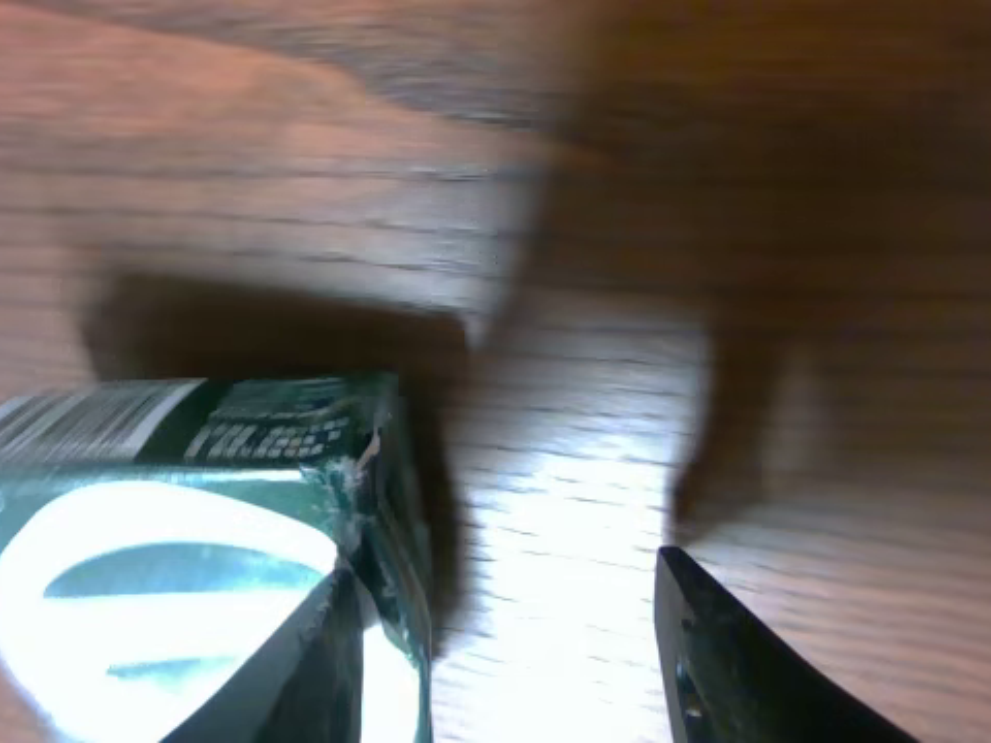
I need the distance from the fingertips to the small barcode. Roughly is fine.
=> 0.06 metres
